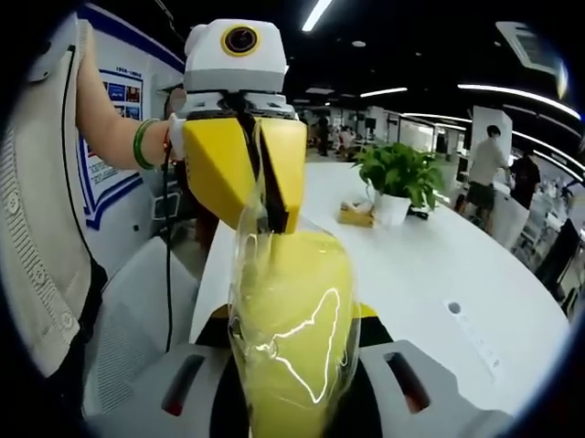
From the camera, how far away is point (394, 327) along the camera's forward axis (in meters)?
0.31

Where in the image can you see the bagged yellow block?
[297, 338]

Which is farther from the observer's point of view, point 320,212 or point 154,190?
point 154,190

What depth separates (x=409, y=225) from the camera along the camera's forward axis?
68.6cm

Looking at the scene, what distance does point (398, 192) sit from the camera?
606 millimetres

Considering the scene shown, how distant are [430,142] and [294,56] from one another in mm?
4326

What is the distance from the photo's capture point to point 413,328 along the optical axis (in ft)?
0.96

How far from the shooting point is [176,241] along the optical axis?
6.148 ft

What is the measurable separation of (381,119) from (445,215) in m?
5.41

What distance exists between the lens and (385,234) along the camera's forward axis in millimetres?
638

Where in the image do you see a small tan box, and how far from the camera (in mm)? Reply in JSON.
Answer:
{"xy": [356, 213], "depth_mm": 670}

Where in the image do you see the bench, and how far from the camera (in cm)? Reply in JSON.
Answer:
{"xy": [430, 265], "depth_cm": 46.6}

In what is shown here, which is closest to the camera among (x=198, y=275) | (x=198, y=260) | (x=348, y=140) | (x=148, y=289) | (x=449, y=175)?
(x=148, y=289)

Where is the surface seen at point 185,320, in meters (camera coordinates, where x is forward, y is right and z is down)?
(0.327, -0.237, 0.229)

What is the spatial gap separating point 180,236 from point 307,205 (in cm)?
178.0

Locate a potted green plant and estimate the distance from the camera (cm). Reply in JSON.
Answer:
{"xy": [399, 182], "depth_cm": 57.8}

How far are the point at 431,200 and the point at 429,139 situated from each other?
5.48m

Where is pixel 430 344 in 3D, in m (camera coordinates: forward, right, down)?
(0.248, 0.274, 0.259)

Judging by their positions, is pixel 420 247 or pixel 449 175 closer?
pixel 420 247

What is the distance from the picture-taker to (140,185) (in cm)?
155.5

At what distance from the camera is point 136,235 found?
1496mm
